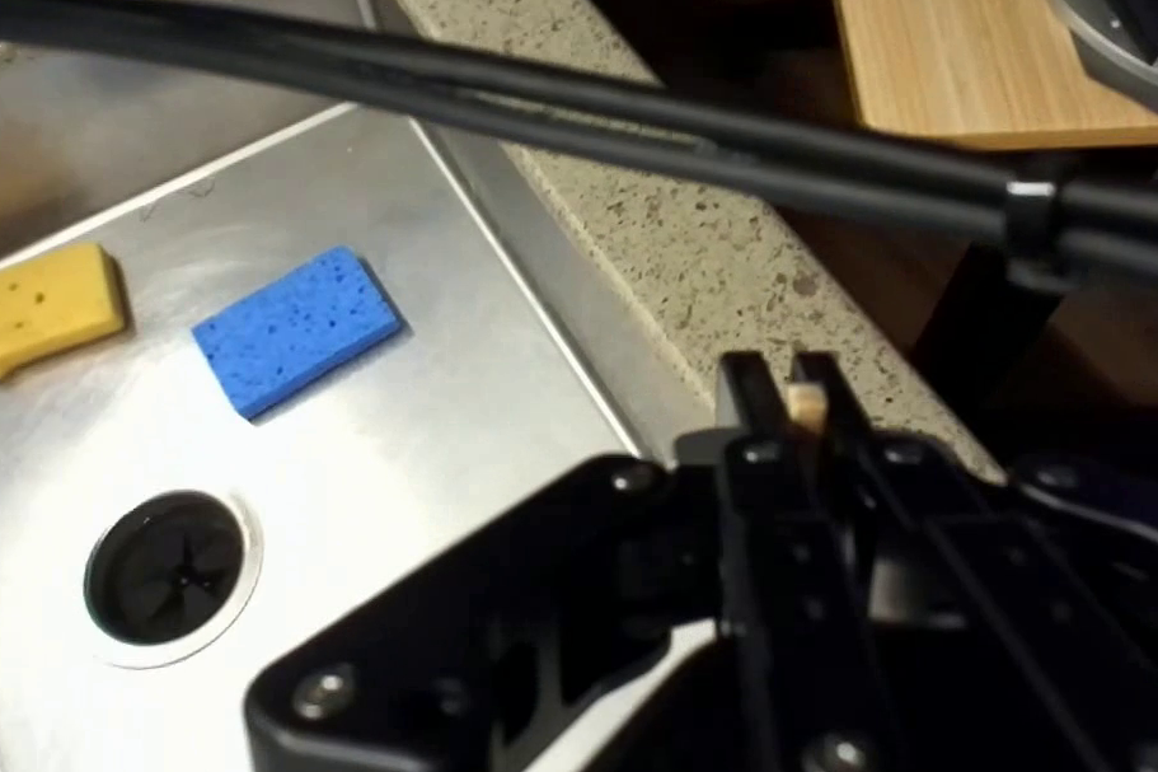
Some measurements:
Of the yellow sponge near x=37, y=309 and the chopstick near x=806, y=408, the lower depth value goes to the chopstick.
Judging from the image, the blue sponge near x=296, y=333 is about one hundred thirteen millimetres long.
The blue sponge near x=296, y=333 sits five hundred eighty-three millimetres from the camera.
